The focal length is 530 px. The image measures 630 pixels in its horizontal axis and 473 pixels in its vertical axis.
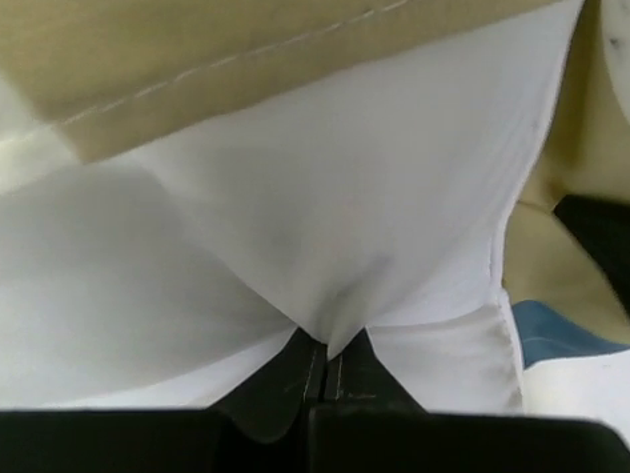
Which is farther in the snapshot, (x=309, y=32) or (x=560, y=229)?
(x=560, y=229)

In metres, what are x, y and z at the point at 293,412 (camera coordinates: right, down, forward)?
(-0.003, 0.026, 0.077)

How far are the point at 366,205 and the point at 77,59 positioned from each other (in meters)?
0.068

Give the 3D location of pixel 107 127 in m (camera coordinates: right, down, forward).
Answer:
(-0.040, -0.021, 0.105)

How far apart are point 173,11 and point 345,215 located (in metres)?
0.058

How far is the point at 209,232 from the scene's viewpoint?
0.442 feet

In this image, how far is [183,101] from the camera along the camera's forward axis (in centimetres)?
10.4

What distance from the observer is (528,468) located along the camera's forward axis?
0.030 m

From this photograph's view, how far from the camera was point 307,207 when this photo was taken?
12.7 cm

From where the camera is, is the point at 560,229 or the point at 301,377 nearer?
the point at 301,377

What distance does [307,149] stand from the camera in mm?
120

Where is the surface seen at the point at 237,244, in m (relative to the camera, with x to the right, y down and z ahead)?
(-0.019, 0.002, 0.135)

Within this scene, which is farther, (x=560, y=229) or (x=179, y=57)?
(x=560, y=229)

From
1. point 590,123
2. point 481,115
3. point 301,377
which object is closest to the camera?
point 301,377

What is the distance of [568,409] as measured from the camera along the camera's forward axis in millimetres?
338

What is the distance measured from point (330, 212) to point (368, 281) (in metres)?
0.022

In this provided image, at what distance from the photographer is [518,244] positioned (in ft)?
0.719

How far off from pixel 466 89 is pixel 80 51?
81mm

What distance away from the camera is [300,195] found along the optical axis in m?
0.126

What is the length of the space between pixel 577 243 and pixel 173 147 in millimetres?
154

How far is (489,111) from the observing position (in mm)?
127

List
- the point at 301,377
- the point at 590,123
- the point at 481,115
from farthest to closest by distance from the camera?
the point at 590,123, the point at 481,115, the point at 301,377

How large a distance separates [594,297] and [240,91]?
17.6 cm
